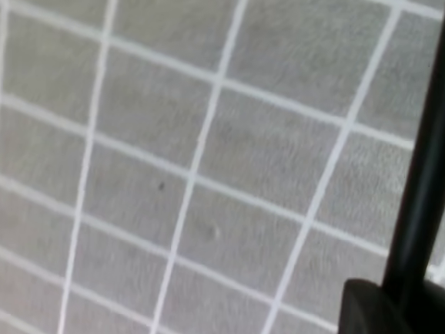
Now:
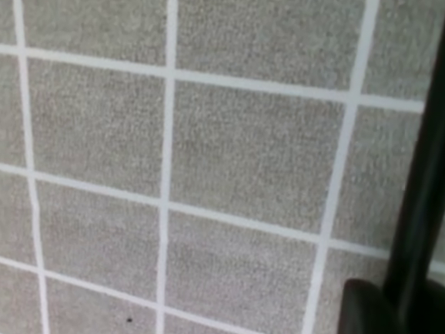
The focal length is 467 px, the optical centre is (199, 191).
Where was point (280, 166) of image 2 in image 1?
[326, 55]
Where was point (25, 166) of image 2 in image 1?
[101, 30]
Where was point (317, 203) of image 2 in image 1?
[350, 91]
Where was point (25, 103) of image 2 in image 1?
out of view
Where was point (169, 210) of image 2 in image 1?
[222, 87]
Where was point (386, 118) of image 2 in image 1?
[419, 24]
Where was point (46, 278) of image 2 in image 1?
[94, 141]
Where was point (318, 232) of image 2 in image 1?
[344, 116]
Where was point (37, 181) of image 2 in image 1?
[109, 46]
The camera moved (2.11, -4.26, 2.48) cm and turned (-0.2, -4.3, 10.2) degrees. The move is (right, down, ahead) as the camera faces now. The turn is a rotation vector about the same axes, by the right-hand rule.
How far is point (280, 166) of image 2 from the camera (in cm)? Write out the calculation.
Match in image 1: (326, 55)
Lens distortion: small
With the camera's turn undone = (326, 55) rotated by (0.2, 4.3, -10.2) degrees = (337, 26)
Disparity in y = 26 - 166 = -140 px
Pixels from centre = 26 - 191 = -165 px
Depth = (focal length · move down - pixels from centre · move ahead) / disparity = (467 · (-4.26) - (-165) · 2.48) / (-140) = (-1989.42 - (-409.2)) / (-140) = -1580.22 / (-140) = 11.3 cm
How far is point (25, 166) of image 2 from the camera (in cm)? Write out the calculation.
Match in image 1: (101, 30)
Lens distortion: small
With the camera's turn undone = (101, 30) rotated by (0.2, 4.3, -10.2) degrees = (110, 47)
Disparity in y = 47 - 166 = -119 px
Pixels from centre = 47 - 191 = -144 px
Depth = (focal length · move down - pixels from centre · move ahead) / disparity = (467 · (-4.26) - (-144) · 2.48) / (-119) = (-1989.42 - (-357.12)) / (-119) = -1632.3 / (-119) = 13.7 cm
